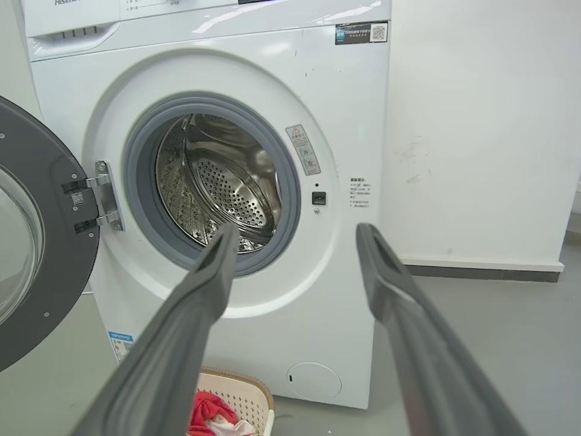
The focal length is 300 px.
Need depth of the white washing machine @ 307,79 from the camera.

41.3 cm

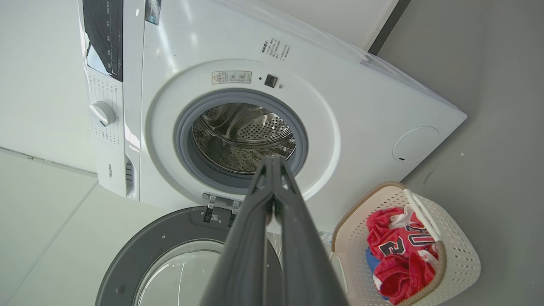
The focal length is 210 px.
Need depth of the door @ 170,250 from the camera.

54.7 cm

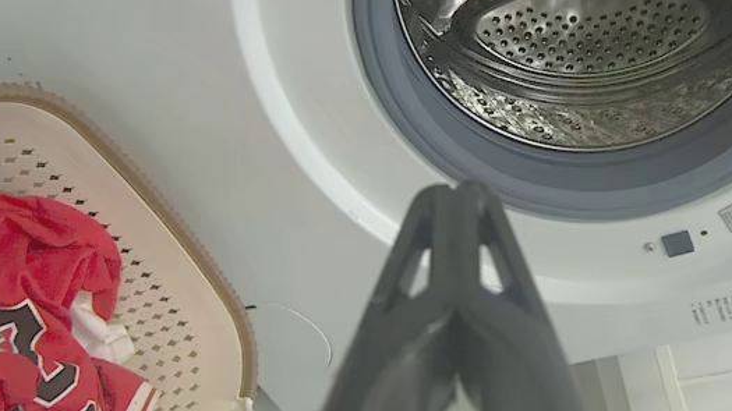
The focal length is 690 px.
Need depth of the spot at 586,190 from the camera.

54.1 cm

